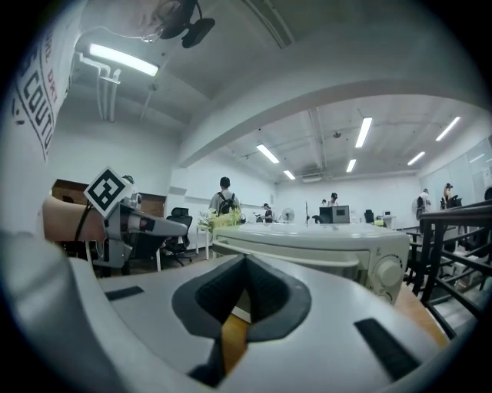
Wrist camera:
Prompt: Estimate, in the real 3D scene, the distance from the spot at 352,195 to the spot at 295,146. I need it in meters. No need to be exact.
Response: I get 3.23 meters.

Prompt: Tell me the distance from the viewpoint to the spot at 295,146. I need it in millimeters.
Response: Around 3303 millimeters.

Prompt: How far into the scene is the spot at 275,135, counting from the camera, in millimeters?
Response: It's roughly 2858 millimeters from the lens.

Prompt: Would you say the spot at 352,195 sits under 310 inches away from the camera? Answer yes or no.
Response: Yes

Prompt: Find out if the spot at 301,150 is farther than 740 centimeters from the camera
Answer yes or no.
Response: No

